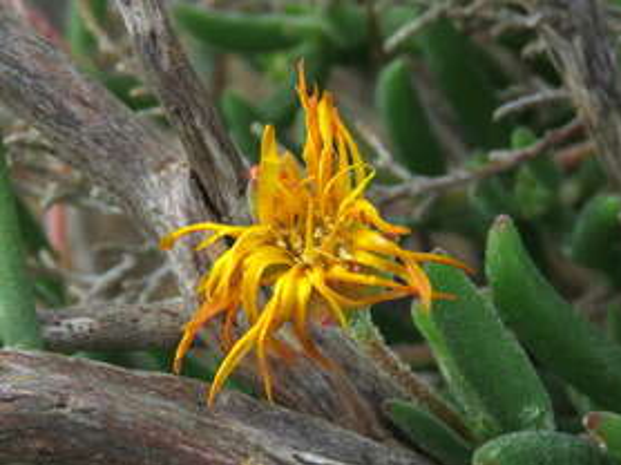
**Which is nearer in depth, the spot at <581, 83> or the spot at <30, 369>?**
The spot at <30, 369>.

**Please tell me the depth of the yellow flower near <302, 249> as seen from the camera.**
Roughly 18.6 cm.

**How far from the camera would you say the spot at <45, 334> is?**
Roughly 20.8 cm.

**Distance of the spot at <146, 450> from the lens?**
Roughly 19.0 cm.

**For the log: distance between the yellow flower near <302, 249> and the spot at <146, 450>?**
Roughly 2.1 cm.

**What's the distance between the spot at <581, 83> and the spot at <45, 334>?**
Roughly 5.8 cm.

